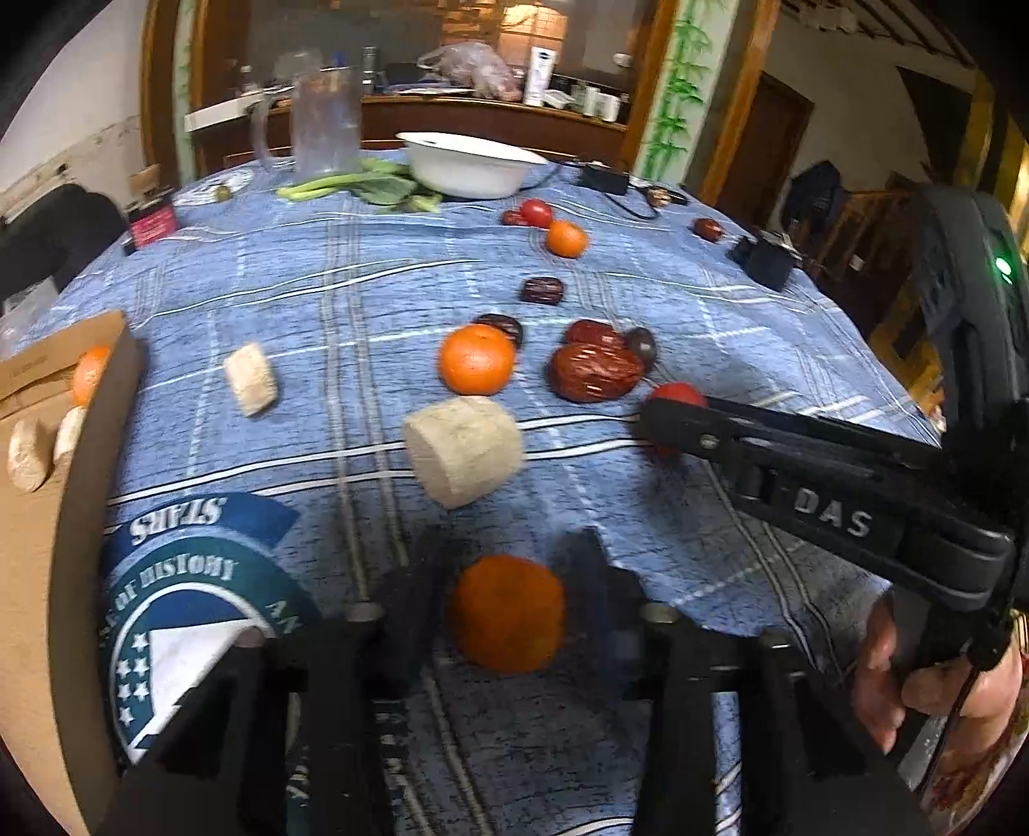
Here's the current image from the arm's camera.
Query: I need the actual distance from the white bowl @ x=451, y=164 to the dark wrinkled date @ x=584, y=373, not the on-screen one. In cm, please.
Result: About 26.3 cm.
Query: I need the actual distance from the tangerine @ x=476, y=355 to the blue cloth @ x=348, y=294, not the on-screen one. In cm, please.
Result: About 10.5 cm.
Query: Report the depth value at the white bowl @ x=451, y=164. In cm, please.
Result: Looks like 29.3 cm.
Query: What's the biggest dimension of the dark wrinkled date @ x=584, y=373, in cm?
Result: I'd guess 4.3 cm.
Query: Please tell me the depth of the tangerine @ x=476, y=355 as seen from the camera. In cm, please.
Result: Approximately 16.1 cm.
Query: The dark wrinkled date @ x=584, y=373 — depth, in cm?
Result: About 16.9 cm.
